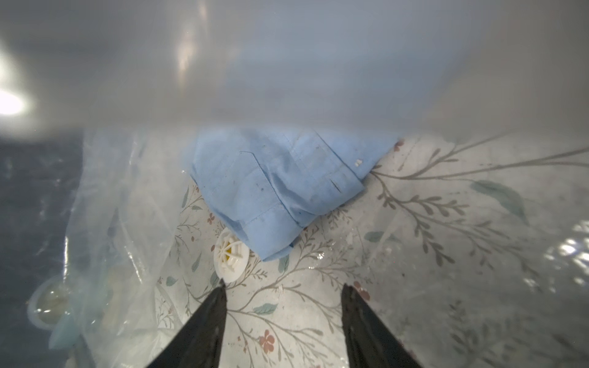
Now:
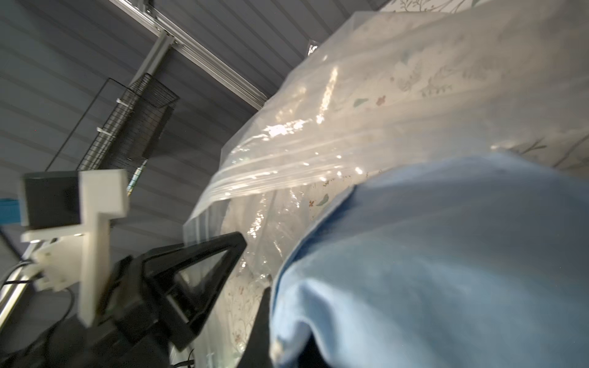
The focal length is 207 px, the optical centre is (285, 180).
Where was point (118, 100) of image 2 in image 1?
out of view
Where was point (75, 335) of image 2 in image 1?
moved
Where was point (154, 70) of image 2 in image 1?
out of view
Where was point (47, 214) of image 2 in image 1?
moved
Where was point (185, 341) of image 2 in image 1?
moved
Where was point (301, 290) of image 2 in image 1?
moved
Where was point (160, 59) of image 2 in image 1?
out of view
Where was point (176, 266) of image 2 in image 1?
moved
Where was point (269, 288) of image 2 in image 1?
moved
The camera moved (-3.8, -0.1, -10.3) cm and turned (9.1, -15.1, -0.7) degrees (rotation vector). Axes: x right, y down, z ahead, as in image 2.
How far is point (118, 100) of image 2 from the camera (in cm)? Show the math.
Match in image 1: out of view, so can't triangulate
Depth by eye: about 55.0 cm
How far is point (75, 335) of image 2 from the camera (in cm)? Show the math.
Match in image 1: it moved, so can't triangulate
Depth by eye: about 11.5 cm
